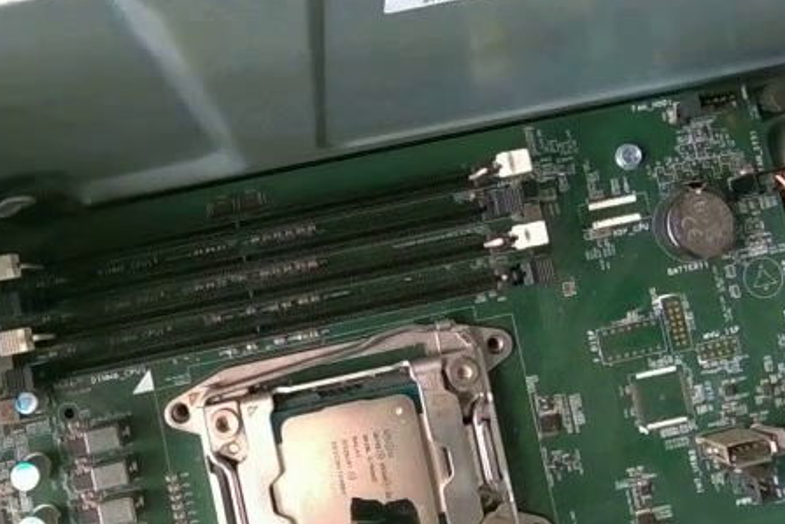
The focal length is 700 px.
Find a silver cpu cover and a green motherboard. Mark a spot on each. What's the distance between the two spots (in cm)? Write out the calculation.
Silver cpu cover: pixel (286, 465), depth ≈ 19.4 cm
Green motherboard: pixel (607, 244), depth ≈ 20.8 cm
Difference in the image plane ≈ 11.4 cm
Depth difference = 20.8 - 19.4 = 1.4 cm
Straight-line distance = √(difference in the image plane² + depth difference²) = √(11.4² + 1.4²) = 11.5 cm
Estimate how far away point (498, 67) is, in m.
0.153
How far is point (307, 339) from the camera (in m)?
0.203
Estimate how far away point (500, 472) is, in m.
0.197
